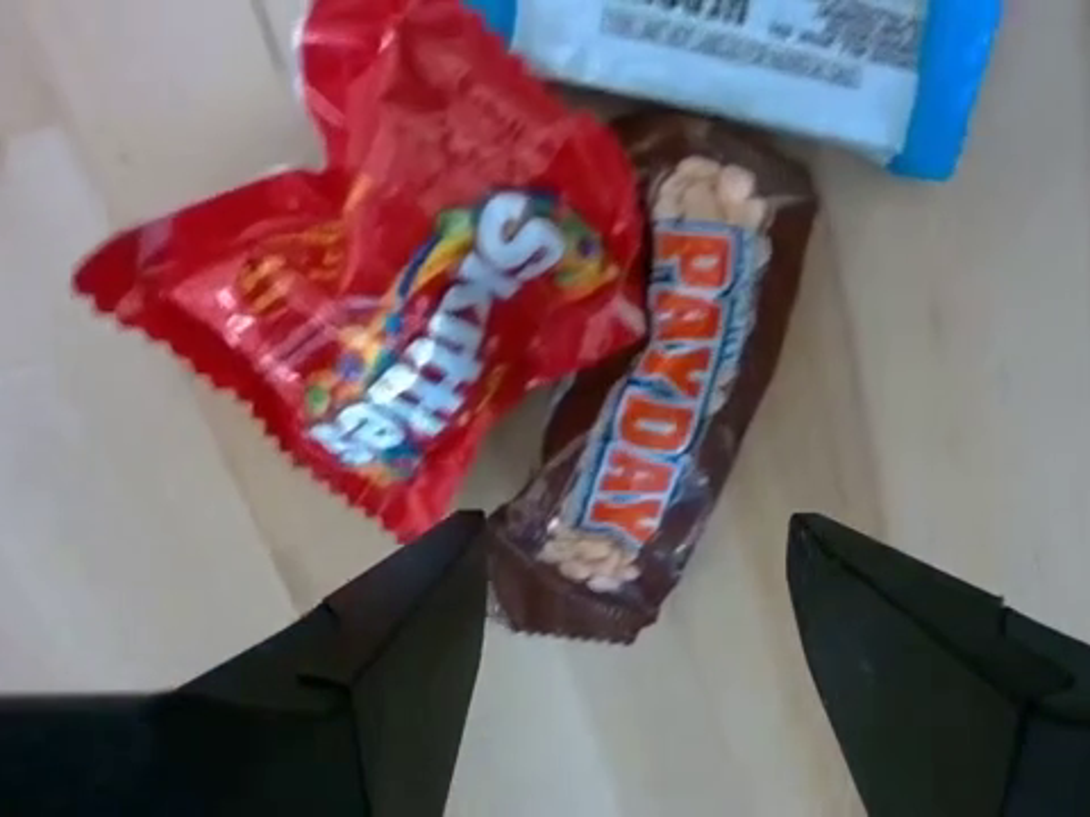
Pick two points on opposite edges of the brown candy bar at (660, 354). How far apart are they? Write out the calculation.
Actual size ~ 9.7 cm
Endpoints: (570, 637), (733, 127)
Size in pixels = sqrt((733 - 570)**2 + (637 - 127)**2) = 535 px
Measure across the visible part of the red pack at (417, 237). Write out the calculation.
Actual size ~ 6.9 cm
Endpoints: (257, 414), (548, 93)
Size in pixels = sqrt((548 - 257)**2 + (414 - 93)**2) = 433 px
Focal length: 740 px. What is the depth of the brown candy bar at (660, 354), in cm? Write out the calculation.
Distance = focal length * actual size / size in pixels = 740 * 9.7 / 535 = 13.4 cm
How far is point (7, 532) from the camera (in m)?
0.128
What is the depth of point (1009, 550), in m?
0.176
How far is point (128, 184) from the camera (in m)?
0.116
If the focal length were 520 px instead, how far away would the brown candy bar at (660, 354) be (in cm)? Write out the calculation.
Distance = focal length * actual size / size in pixels = 520 * 9.7 / 535 = 9.4 cm
